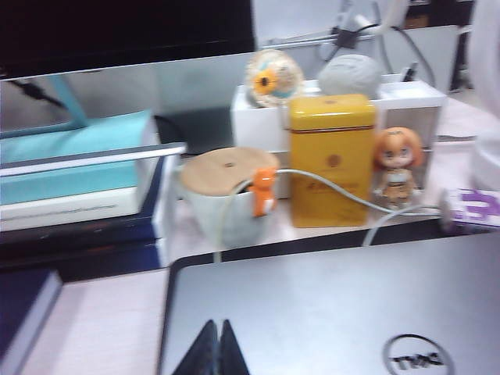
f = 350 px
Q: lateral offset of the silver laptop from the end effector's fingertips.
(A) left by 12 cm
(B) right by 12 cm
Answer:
B
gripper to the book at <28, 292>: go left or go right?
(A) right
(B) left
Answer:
B
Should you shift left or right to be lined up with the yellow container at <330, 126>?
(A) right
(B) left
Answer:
A
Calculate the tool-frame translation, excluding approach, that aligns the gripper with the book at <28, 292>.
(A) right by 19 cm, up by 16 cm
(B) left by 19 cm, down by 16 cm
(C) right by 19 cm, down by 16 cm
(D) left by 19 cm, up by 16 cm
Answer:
B
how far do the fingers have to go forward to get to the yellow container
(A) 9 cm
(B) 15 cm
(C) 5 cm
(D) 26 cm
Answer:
D
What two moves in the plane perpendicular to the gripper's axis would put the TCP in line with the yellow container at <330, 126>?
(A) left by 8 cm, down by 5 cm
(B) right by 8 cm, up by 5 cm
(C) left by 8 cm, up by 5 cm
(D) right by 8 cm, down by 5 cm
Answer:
D
